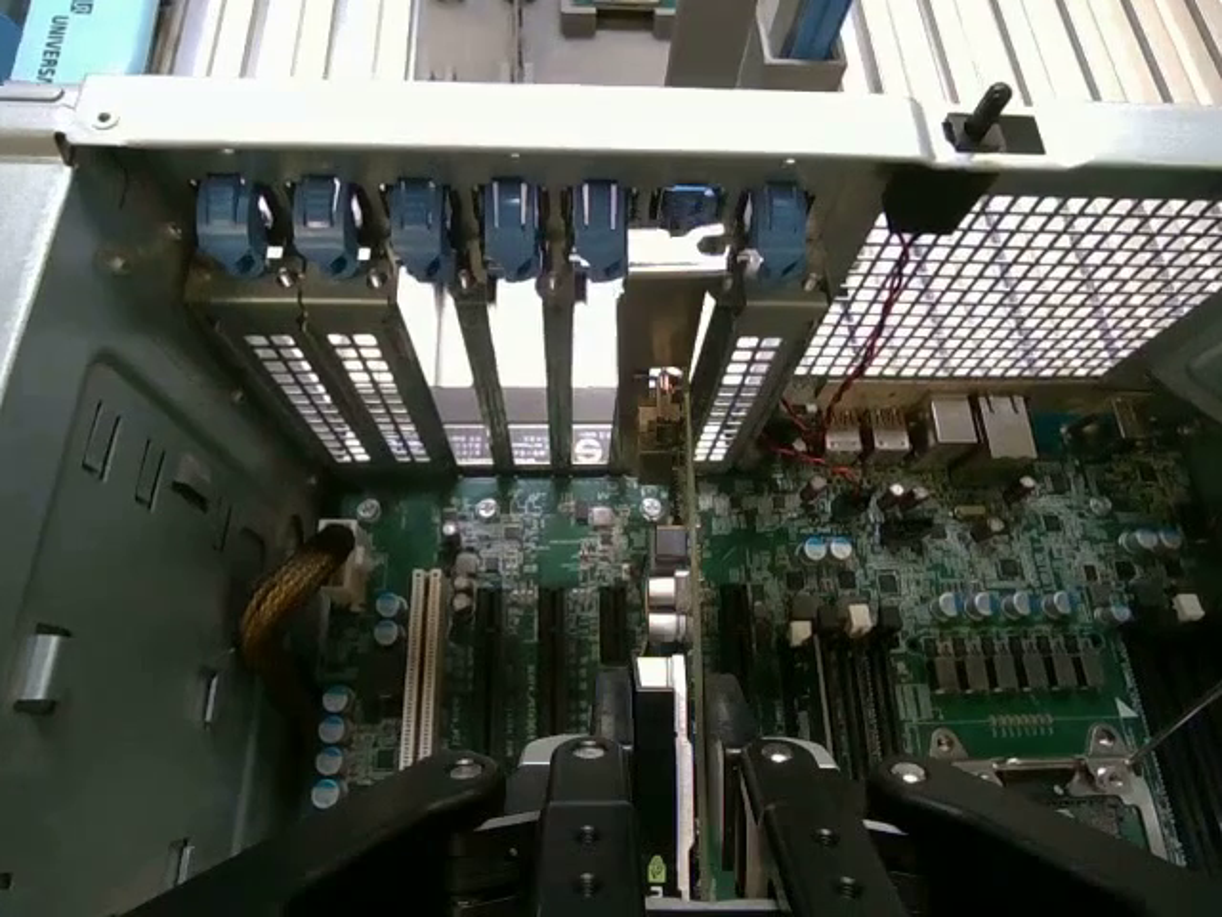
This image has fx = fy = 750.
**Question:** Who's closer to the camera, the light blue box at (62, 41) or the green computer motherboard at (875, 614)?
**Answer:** The green computer motherboard.

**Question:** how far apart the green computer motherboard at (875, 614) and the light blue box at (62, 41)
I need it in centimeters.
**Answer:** 41.7 cm.

